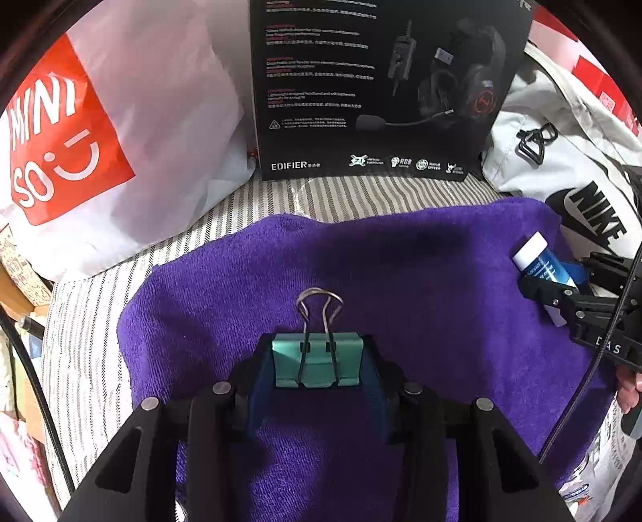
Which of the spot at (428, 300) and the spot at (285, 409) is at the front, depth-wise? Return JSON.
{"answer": "spot at (285, 409)"}
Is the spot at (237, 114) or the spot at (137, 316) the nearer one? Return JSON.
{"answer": "spot at (137, 316)"}
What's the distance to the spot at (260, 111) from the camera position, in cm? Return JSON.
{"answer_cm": 13.4}
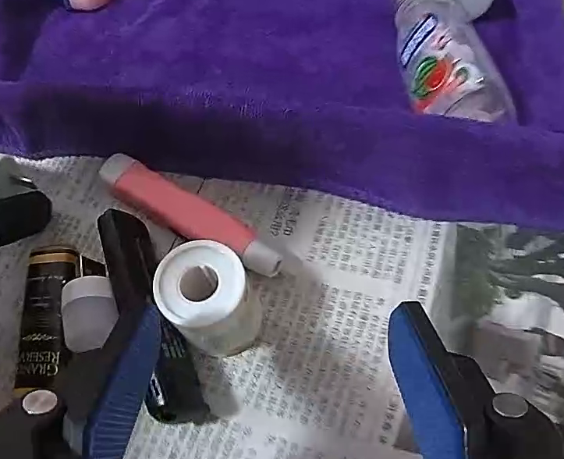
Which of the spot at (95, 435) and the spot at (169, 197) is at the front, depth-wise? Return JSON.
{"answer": "spot at (95, 435)"}
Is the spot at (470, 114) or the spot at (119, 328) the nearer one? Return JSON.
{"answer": "spot at (119, 328)"}
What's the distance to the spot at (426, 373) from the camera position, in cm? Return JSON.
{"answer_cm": 9.1}
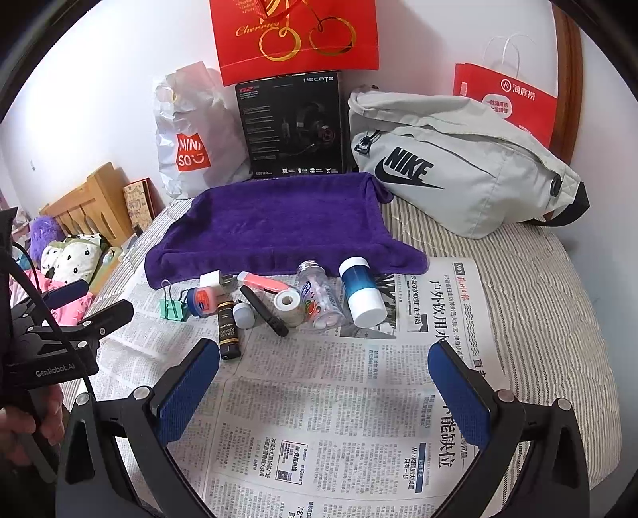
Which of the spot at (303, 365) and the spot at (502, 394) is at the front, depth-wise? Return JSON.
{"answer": "spot at (502, 394)"}
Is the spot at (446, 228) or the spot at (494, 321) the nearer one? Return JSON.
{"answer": "spot at (494, 321)"}
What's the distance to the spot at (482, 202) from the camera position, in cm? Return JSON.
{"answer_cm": 28.0}
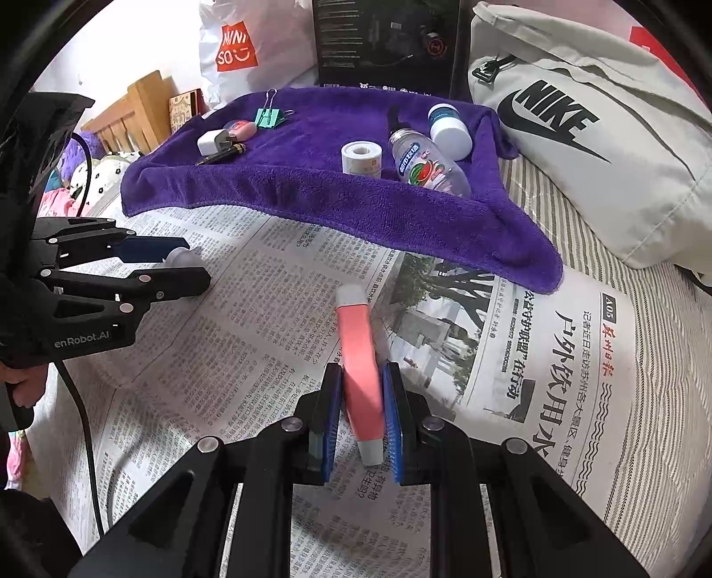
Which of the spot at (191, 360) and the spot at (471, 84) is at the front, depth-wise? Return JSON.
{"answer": "spot at (191, 360)"}
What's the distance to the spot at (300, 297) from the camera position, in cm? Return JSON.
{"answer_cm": 14.9}
